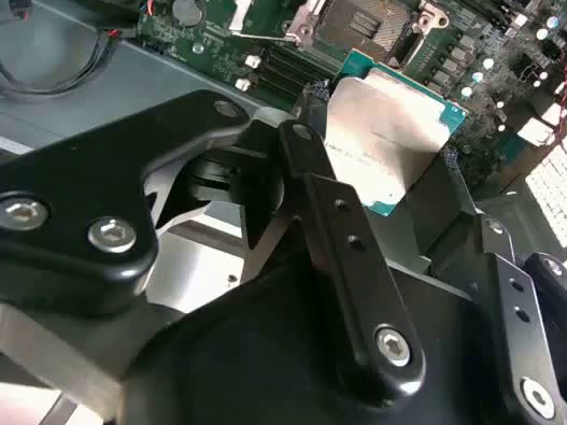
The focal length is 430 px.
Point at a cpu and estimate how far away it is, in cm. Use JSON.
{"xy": [392, 130], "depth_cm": 15.2}
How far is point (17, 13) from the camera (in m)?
0.254
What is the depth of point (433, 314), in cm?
8.4
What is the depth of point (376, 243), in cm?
8.2
